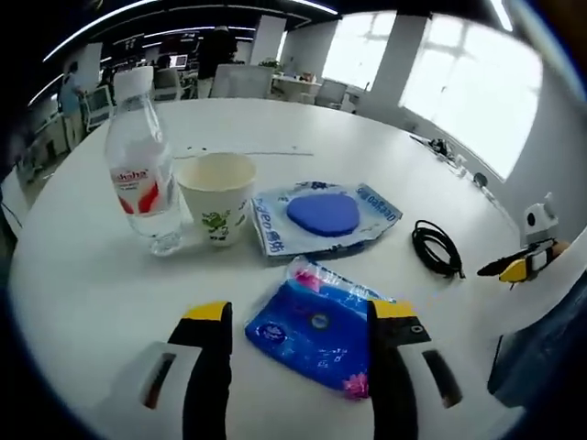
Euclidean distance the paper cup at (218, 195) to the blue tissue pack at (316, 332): 5.4in
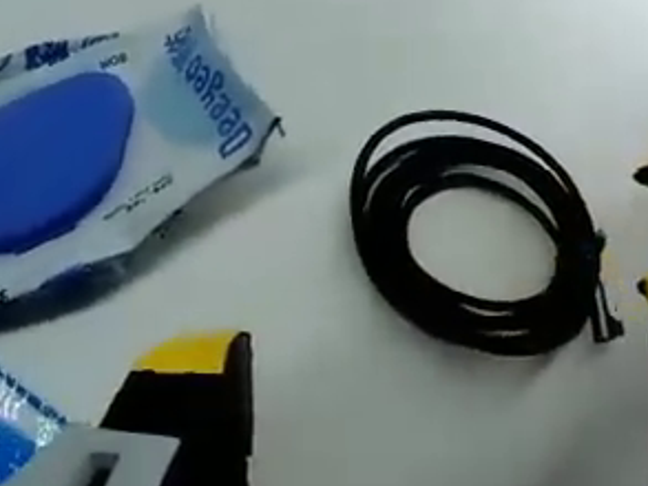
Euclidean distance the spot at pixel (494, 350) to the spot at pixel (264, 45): 7.2in
